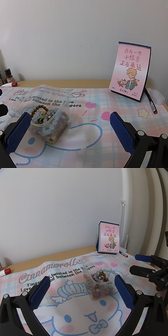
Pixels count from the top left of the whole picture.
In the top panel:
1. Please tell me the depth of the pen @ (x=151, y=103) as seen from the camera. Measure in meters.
approximately 0.223 metres
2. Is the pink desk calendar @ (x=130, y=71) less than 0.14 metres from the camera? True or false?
false
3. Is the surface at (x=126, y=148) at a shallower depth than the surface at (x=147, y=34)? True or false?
true
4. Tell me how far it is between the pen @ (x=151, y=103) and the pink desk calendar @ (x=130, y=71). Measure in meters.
approximately 0.110 metres
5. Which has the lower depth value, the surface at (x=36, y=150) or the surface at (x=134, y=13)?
the surface at (x=36, y=150)
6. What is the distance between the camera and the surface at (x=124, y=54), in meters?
approximately 0.267 metres
